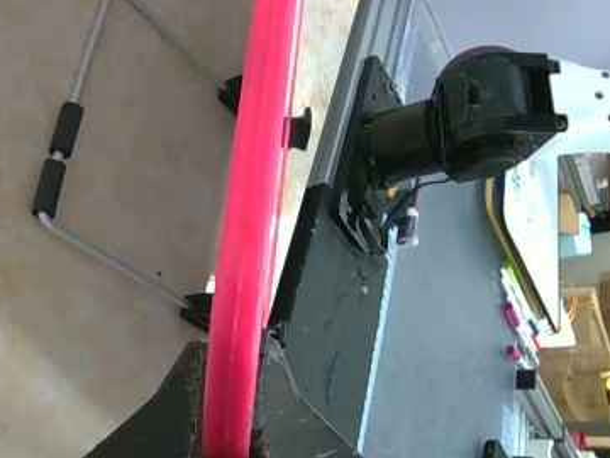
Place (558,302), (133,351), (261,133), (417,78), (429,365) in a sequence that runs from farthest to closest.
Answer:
(558,302) > (417,78) > (429,365) > (133,351) > (261,133)

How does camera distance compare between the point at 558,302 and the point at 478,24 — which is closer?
the point at 478,24

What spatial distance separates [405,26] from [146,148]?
0.483 m

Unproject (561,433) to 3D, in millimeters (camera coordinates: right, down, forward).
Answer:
(362, 291, 969)

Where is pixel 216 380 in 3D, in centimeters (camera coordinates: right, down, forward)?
(-1.2, 2.0, 8.4)

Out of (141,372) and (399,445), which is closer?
(141,372)

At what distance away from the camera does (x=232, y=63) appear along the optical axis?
444 millimetres

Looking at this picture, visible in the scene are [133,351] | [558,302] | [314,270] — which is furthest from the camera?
[558,302]

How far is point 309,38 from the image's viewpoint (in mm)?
556

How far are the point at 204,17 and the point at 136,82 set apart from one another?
0.296 feet

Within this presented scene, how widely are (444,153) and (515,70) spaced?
0.252 ft

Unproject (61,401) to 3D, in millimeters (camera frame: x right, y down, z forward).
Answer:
(-107, 76, 278)

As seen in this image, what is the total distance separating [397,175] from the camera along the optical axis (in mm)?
567

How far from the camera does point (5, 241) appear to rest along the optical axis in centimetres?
26.7

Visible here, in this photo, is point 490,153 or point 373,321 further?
point 373,321

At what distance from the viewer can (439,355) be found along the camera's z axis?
0.679 m

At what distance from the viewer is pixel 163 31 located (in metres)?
0.384

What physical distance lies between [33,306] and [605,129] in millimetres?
443

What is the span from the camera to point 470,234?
0.831 metres

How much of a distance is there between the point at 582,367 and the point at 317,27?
2.714 metres

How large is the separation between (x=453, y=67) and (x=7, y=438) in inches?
16.21

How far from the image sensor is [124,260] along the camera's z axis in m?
0.327

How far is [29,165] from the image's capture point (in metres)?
0.285
